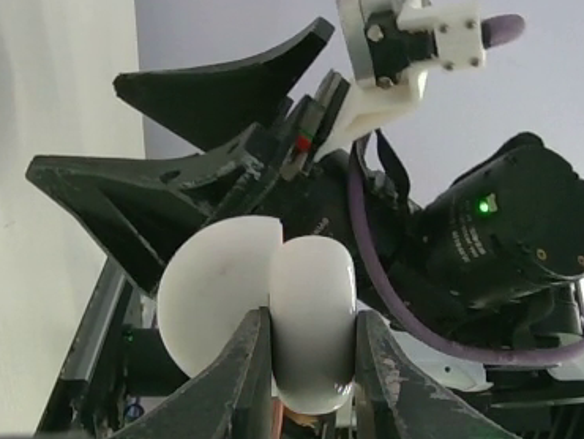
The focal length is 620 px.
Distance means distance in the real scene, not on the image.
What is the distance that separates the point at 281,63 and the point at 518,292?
0.156 meters

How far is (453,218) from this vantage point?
0.835 ft

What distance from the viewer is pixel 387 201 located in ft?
0.940

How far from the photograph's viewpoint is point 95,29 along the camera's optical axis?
498 millimetres

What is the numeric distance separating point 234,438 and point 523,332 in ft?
0.829

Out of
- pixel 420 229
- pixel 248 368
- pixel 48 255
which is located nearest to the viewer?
pixel 248 368

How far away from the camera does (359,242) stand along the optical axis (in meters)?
0.271

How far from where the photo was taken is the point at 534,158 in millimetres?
247

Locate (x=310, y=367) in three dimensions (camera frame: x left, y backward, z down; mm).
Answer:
(-4, -131, 32)

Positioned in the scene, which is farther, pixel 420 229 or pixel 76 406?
pixel 76 406

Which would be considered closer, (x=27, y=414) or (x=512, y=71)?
(x=27, y=414)

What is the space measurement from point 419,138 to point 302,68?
20.99 inches

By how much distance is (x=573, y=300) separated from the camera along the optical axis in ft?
1.012

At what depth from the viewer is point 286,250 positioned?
0.447 ft

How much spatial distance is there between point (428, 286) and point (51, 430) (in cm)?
27.0

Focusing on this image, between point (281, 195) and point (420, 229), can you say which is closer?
point (281, 195)

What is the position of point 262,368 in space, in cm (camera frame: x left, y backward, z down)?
(0.5, -11.6, 2.8)

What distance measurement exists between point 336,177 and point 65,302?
0.246m

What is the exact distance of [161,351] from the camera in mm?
549

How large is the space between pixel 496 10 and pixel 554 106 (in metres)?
0.157

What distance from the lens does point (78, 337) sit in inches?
18.72

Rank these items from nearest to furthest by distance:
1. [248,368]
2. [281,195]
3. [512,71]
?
[248,368]
[281,195]
[512,71]

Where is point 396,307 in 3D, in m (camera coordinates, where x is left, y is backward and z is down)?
(-0.048, -0.276, 0.040)
